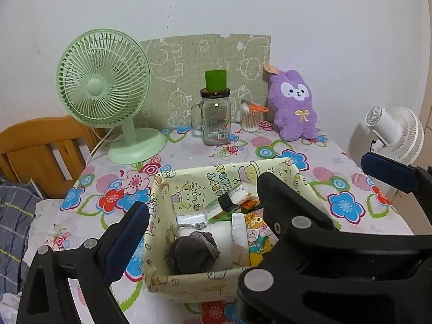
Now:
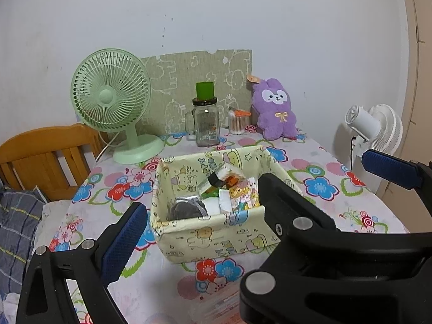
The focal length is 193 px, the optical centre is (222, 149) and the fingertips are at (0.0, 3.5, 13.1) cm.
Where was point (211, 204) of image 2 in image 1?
[220, 230]
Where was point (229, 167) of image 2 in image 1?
[247, 189]
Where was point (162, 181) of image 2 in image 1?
[160, 205]
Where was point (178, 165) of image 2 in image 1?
[180, 180]
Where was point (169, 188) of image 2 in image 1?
[168, 209]
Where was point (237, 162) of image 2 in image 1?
[256, 178]
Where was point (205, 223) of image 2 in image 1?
[216, 281]
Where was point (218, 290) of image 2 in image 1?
out of view
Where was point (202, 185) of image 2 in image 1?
[211, 207]
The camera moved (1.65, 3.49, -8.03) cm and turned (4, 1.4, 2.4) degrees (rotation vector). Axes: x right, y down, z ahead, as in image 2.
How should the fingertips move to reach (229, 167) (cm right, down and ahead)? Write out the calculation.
Same point in image 1: (247, 189)
Lens distortion: small
Without the rotation = (247, 189) rotated by (-4, -1.4, -2.4) degrees = (245, 202)
Disparity in y = 202 - 167 = 35 px
Pixels from centre = 202 - 149 = 53 px
Depth = (focal length * move down - pixels from centre * move ahead) / disparity = (193 * 3.49 - 53 * (-8.03)) / 35 = (673.57 - (-425.59)) / 35 = 1099.16 / 35 = 31.4 cm
Right of the camera = (x - centre x) * depth / focal length = (229 - 222) * 31.4 / 193 = 1.1 cm
Down from the camera = (y - centre y) * depth / focal length = (167 - 149) * 31.4 / 193 = 2.9 cm
Offset = (right, down, depth) - fingertips = (1.1, 2.9, 31.4) - (0.0, 3.5, 13.1) = (1.1, -0.6, 18.3) cm
Between the fingers? no
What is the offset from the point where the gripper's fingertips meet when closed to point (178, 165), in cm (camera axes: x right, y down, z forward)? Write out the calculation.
Same point in image 1: (180, 180)
Lens distortion: small
Without the rotation = (180, 180) rotated by (-4, -1.4, -2.4) degrees = (176, 196)
Disparity in y = 196 - 165 = 31 px
Pixels from centre = 196 - 149 = 47 px
Depth = (focal length * move down - pixels from centre * move ahead) / disparity = (193 * 3.49 - 47 * (-8.03)) / 31 = (673.57 - (-377.41)) / 31 = 1050.98 / 31 = 33.9 cm
Right of the camera: about -7.9 cm
Down from the camera: about 2.7 cm
Offset = (right, down, depth) - fingertips = (-7.9, 2.7, 33.9) - (0.0, 3.5, 13.1) = (-7.9, -0.8, 20.8) cm
Between the fingers? no
